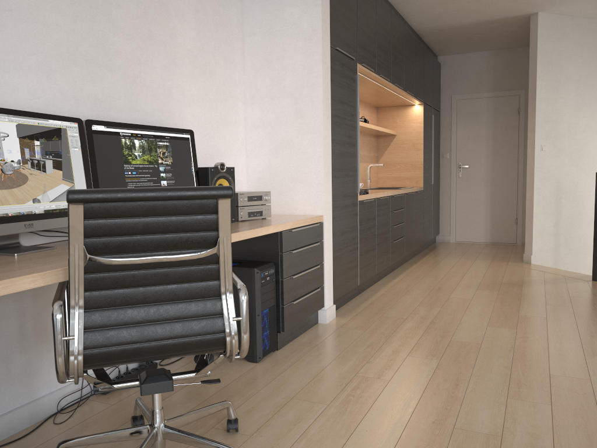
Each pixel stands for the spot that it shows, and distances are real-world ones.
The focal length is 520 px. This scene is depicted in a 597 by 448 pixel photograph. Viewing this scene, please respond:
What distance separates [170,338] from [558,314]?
10.1 ft

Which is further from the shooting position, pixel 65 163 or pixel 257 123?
pixel 257 123

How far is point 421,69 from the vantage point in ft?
20.5

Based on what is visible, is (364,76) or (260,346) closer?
(260,346)

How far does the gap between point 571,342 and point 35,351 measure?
2.88 metres

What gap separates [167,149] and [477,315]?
2446 millimetres

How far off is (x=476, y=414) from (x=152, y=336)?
1.41 meters

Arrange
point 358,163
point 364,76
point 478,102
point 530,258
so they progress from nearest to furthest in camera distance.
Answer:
point 358,163, point 364,76, point 530,258, point 478,102

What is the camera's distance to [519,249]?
6.82 meters

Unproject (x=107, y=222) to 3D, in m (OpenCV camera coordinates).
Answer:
(-0.55, 0.00, 1.49)

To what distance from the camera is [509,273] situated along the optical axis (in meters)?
5.22

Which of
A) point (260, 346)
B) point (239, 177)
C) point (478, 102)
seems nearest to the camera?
point (260, 346)

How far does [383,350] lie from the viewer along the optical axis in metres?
3.00

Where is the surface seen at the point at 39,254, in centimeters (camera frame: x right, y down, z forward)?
(-94, 11, 188)

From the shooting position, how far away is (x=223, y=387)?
8.25ft

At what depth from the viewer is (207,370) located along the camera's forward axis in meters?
1.84

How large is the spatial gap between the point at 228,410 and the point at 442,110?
6.44m

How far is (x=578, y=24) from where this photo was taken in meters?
5.69

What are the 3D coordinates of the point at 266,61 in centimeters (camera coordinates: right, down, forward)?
(-22, -112, 358)

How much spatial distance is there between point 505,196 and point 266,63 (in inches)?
193

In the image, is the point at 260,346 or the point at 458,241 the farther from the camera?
the point at 458,241

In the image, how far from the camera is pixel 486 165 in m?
7.34

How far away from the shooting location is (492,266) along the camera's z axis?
563 centimetres
